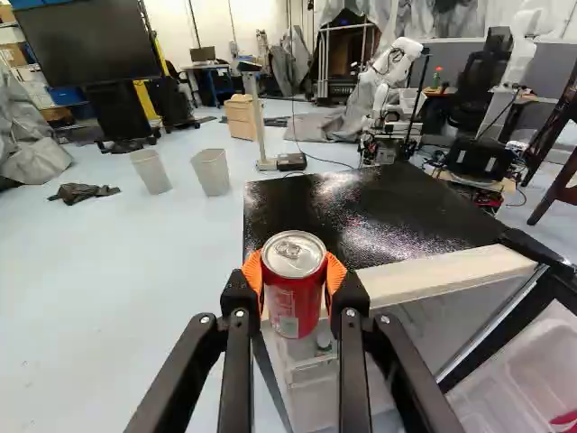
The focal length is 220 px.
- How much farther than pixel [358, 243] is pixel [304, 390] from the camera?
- 34.2 cm
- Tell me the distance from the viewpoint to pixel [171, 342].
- 103.2 cm
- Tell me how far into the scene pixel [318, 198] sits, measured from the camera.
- 48.2 cm
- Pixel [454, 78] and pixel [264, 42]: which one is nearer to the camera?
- pixel [454, 78]
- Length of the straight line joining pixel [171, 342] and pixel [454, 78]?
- 390.2 cm
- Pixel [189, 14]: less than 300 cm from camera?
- no
